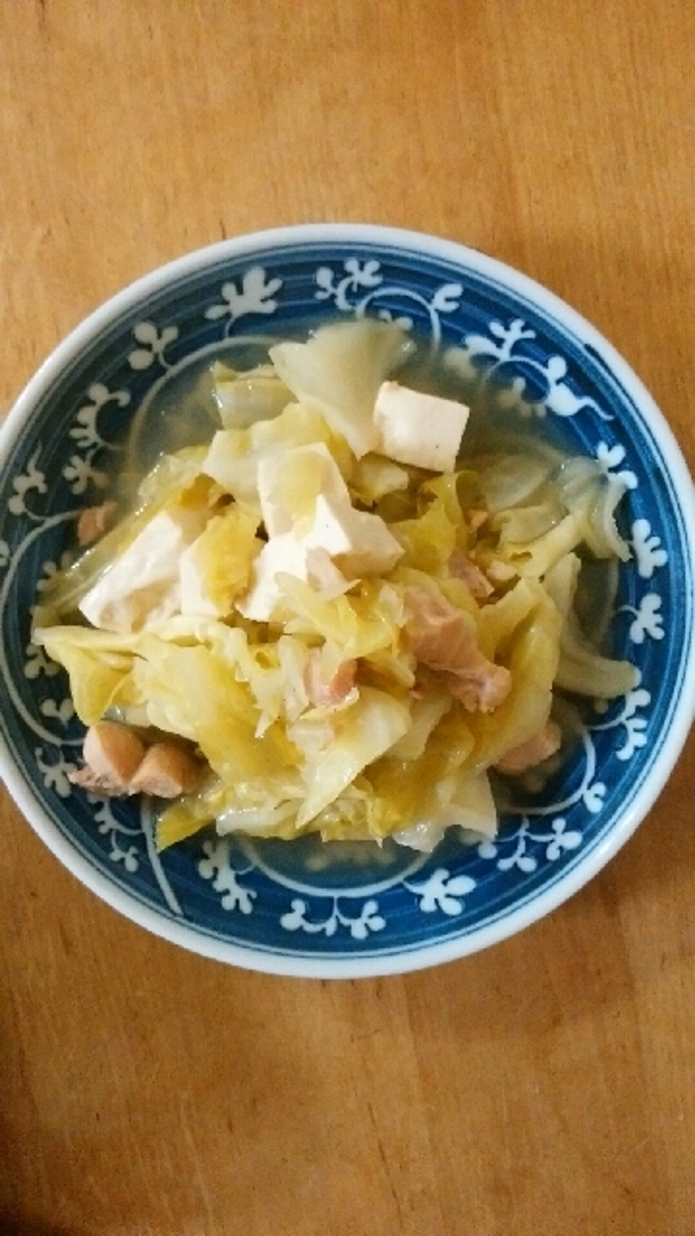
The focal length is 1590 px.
Input: Would the chicken piece seen at (454, 651) be more than 70 cm from the camera in this shot?
Output: nope
Input: Estimate the distance from the camera to the chicken seen at (134, 765). Give it in centimetres. Roughly is fine. Tell me briefly.
Output: Approximately 41 cm.
Input: How far into the scene is the white tofu piece seen at (145, 574), counting from the camera? Give it in centimetres. Roughly is fine. Tell me briefly.
Output: Estimated at 41 cm.
Input: Find the distance between the food in bowl seen at (334, 601) and the chicken seen at (134, 765). Give it in centimetres. Roughly is fine. Answer in a sentence.
Output: I get 7 cm.
Input: Tell me how far it is between the white tofu piece seen at (145, 574) and the chicken piece seen at (454, 651). Give it in centimetres. Roughly is fine. Tell me briefly.
Output: Roughly 8 cm in a straight line.
Input: How far apart, point to point, are pixel (99, 387) and pixel (224, 831)? Give it in centimetres. Roughly is fine. Answer in a sentence.
Output: My estimate is 12 cm.
Input: Camera distance of the food in bowl seen at (334, 601)? Give it in centimetres. Roughly is fine. Tell me briefly.
Output: 38 cm.
